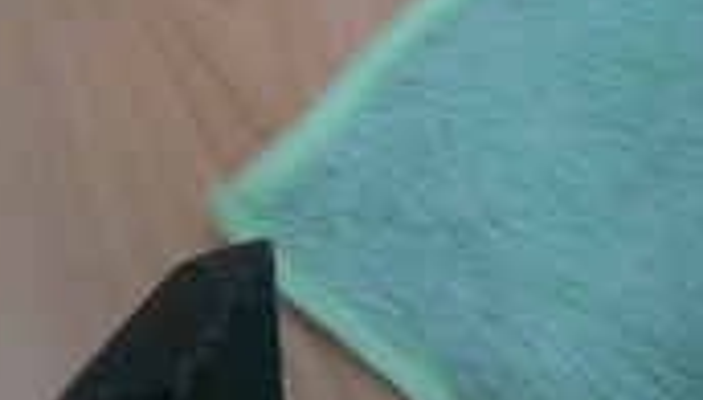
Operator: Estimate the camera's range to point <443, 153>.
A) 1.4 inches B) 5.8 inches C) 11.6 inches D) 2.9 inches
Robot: B
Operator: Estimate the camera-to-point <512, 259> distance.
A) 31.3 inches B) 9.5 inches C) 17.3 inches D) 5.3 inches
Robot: D
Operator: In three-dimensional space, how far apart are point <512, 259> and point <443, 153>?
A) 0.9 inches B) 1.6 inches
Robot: A
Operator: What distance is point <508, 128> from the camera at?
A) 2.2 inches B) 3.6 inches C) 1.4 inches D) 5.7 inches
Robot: D
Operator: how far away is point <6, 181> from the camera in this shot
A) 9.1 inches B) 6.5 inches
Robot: B
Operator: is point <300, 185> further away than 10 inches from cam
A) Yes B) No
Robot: B
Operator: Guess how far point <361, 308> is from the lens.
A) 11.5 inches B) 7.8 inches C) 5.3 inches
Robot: C
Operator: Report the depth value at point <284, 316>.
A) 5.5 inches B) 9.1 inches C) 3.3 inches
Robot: A
